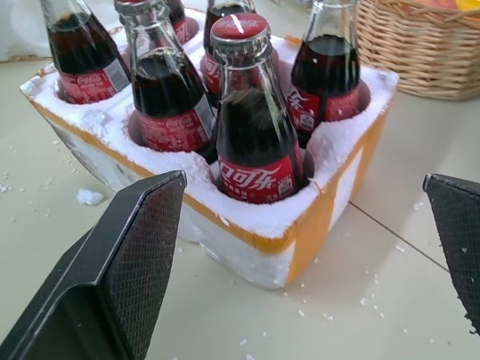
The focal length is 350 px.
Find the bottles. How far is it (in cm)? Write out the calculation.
Pixel: (247, 121)
Edge pixels: (248, 13), (264, 202)
Span in pixels = √((264 − 248)² + (202 − 13)²) = 190 px
Actual span ≈ 9.8 cm
Depth = focal length × actual span ÷ span in pixels = 350 × 9.8 ÷ 190 = 18.1 cm
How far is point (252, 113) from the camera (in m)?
0.172
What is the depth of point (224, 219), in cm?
18.9
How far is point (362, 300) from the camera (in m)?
0.265
